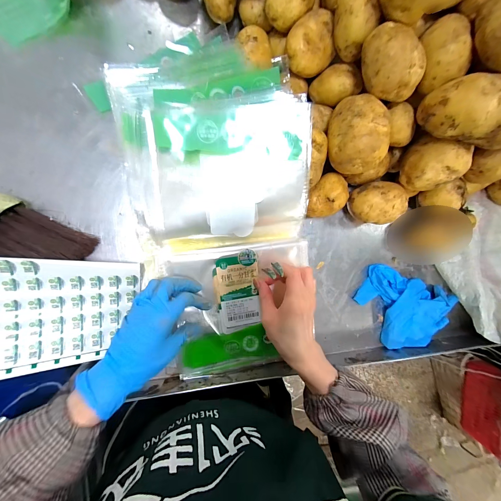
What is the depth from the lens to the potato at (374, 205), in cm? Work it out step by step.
Opposite edges: (347, 202), (408, 202)
Physical span across the line of sight ≈ 9.7 cm
Span in the image = 408 − 347 = 61 px
Focal length ≈ 240 px
Distance = focal length × physical span ÷ span in the image = 240 × 9.7 ÷ 61 = 38.2 cm
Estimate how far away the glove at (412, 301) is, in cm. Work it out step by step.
Opposite edges: (356, 290), (441, 329)
Physical span across the line of sight ≈ 16.0 cm
Span in the image = √((441 − 356)² + (329 − 290)²) = 94 px
Distance = focal length × physical span ÷ span in the image = 240 × 16.0 ÷ 94 = 40.9 cm
